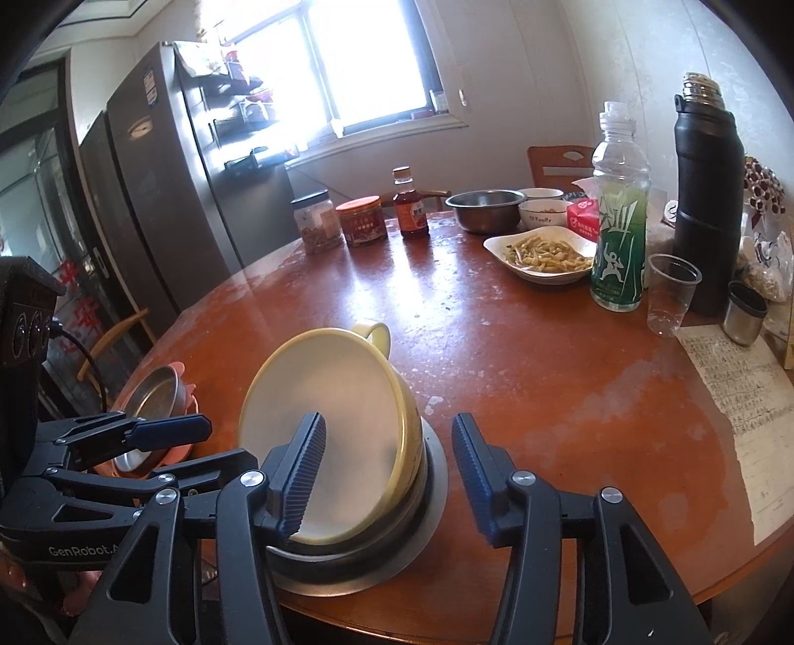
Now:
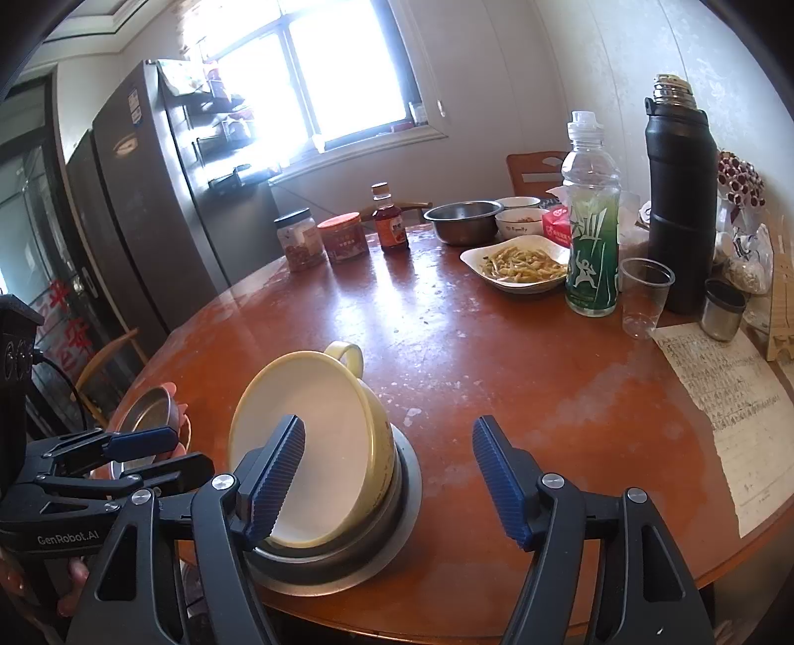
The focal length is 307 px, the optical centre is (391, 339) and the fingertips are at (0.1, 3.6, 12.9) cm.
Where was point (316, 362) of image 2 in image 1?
[340, 340]
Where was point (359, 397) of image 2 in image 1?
[388, 378]
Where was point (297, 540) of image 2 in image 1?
[314, 536]
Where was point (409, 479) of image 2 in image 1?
[434, 471]
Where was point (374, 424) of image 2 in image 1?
[406, 409]
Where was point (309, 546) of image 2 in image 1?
[327, 542]
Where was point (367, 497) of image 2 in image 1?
[395, 489]
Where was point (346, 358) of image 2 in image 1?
[372, 338]
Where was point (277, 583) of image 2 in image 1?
[291, 582]
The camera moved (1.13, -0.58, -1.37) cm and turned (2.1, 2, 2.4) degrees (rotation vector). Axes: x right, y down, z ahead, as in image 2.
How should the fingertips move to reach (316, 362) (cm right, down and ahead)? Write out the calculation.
In image 1: (340, 340)
Lens distortion: too large to triangulate
Depth ≈ 17.2 cm
Right of the camera = (x − centre x) × depth / focal length = (316 − 391) × 17.2 / 307 = -4.2 cm
Down from the camera = (y − centre y) × depth / focal length = (362 − 339) × 17.2 / 307 = 1.3 cm
Offset = (right, down, depth) − fingertips = (-4.2, 1.3, 17.2) − (0.1, 3.6, 12.9) = (-4.3, -2.3, 4.3) cm
Between the fingers? no
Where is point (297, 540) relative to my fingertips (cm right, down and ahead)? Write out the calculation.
In image 1: (314, 536)
Lens distortion: too large to triangulate
Depth ≈ 13.0 cm
Right of the camera ≈ -5.0 cm
Down from the camera ≈ 10.5 cm
Offset = (right, down, depth) − fingertips = (-5.0, 10.5, 13.0) − (0.1, 3.6, 12.9) = (-5.1, 6.9, 0.1) cm
Between the fingers? no
